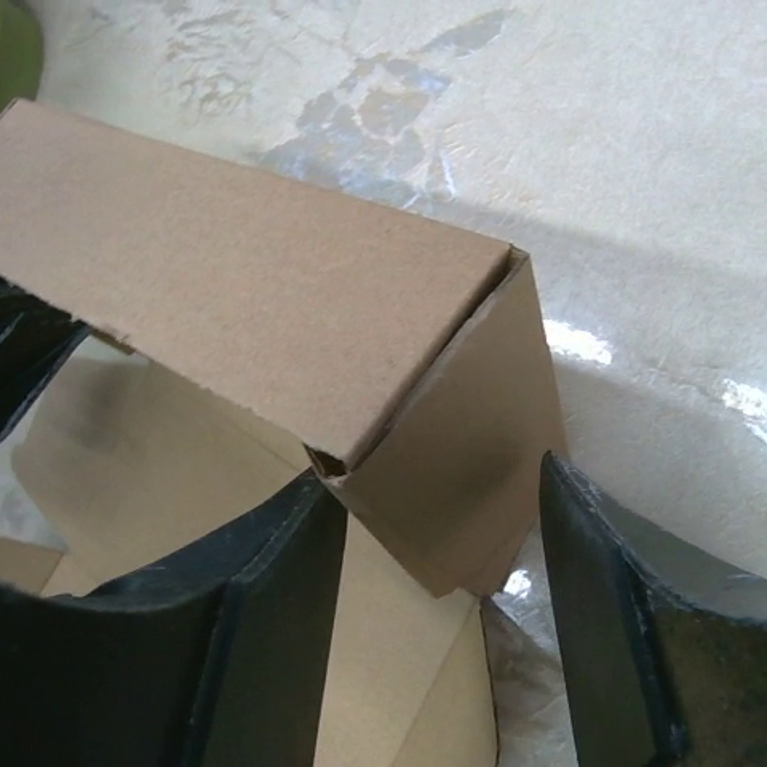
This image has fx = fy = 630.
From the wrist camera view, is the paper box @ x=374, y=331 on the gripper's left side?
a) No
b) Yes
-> b) Yes
